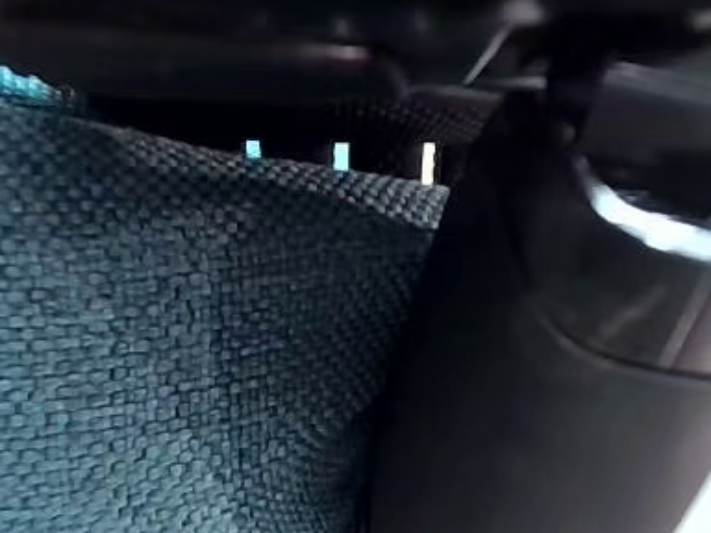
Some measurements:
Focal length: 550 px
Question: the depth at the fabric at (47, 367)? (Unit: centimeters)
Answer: 5.5 cm

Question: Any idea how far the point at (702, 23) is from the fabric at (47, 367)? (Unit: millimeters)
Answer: 69 mm

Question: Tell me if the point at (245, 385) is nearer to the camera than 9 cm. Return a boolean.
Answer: True

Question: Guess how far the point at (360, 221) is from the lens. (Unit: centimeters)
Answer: 6.5 cm

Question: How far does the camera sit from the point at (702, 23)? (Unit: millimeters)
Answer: 48 mm

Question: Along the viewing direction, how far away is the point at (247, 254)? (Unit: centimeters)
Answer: 6.1 cm

